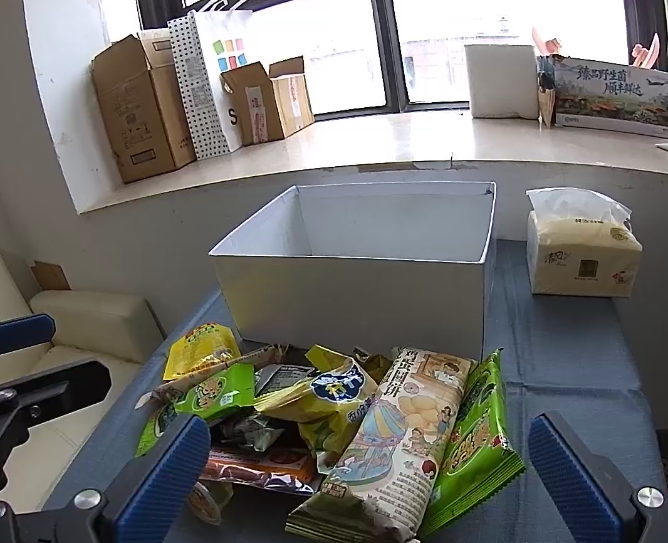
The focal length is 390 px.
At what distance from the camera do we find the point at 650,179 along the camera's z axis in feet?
1.348

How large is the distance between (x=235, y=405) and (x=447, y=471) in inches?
6.84

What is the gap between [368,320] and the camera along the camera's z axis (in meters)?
0.365

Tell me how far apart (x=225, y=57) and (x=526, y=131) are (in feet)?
2.503

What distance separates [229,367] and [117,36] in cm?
115.5

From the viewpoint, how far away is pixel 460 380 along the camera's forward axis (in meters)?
0.272

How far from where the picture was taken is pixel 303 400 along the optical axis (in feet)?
0.855

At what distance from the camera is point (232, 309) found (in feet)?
1.445

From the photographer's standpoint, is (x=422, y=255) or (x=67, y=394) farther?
(x=422, y=255)

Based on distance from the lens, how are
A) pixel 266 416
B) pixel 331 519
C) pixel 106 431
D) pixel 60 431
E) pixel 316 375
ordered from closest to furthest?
pixel 331 519 < pixel 266 416 < pixel 316 375 < pixel 106 431 < pixel 60 431

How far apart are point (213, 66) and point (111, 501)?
3.302 feet

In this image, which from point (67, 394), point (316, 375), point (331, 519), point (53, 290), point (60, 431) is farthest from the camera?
point (53, 290)

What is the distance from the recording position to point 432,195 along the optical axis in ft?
1.580

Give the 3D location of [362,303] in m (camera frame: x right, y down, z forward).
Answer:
(0.026, 0.029, 0.357)

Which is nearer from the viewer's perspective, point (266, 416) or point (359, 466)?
point (359, 466)

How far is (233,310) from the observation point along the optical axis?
44.2 centimetres

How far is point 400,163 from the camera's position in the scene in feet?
1.810

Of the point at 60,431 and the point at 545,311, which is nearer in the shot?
the point at 545,311

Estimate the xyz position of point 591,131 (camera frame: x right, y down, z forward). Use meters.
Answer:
(0.520, -0.305, 0.628)

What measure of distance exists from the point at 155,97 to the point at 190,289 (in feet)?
1.601

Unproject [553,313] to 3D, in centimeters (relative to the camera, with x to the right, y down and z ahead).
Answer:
(25.1, 4.4, 38.9)

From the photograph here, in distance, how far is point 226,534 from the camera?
245 millimetres

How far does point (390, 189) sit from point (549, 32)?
0.709 m
